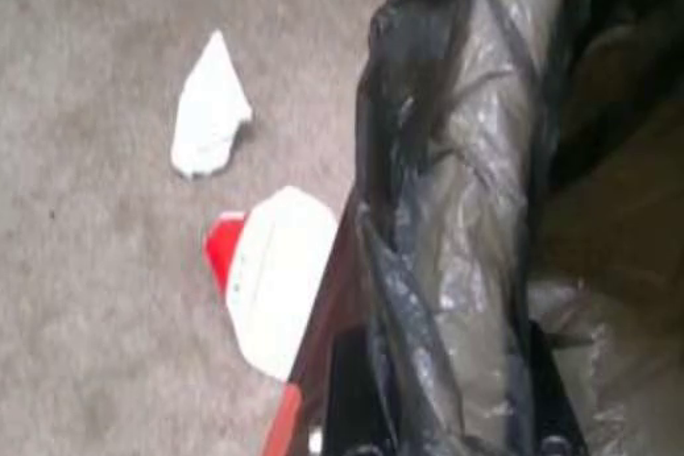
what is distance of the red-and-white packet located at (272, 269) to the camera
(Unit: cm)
49.6 cm
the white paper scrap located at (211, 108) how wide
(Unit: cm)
6.5 cm
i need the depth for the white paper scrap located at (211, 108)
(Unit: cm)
61.8 cm
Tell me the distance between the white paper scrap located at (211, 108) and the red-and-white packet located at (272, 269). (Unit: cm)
18.6 cm
